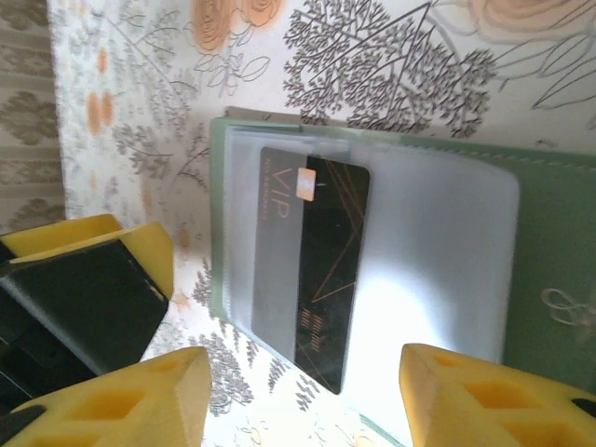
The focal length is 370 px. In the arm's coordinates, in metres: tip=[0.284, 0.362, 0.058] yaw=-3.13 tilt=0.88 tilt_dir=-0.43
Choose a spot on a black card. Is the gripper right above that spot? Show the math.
Black card: pixel (321, 270)
Spot straight below the gripper: (381, 326)
Gap right in the picture ≈ -0.025 m
Gap up in the picture ≈ 0.014 m
Picture right, in the arm's axes = (cos(yaw), sin(yaw)) = (cos(-3.13), sin(-3.13)) = (-1.000, -0.012)
Picture up, in the arm's axes = (-sin(yaw), cos(yaw)) = (0.012, -1.000)
Move = gap right * picture right + gap up * picture up = -0.025 * (-1.000, -0.012) + 0.014 * (0.012, -1.000) = (0.025, -0.014) m
Goal = tip + move = (0.284, 0.362) + (0.025, -0.014) = (0.309, 0.348) m
Distance to move = sqrt(0.025^2 + (-0.014)^2) = 0.029 m
Lined up (within 0.02 m)? 0.029 >= 0.02, so no
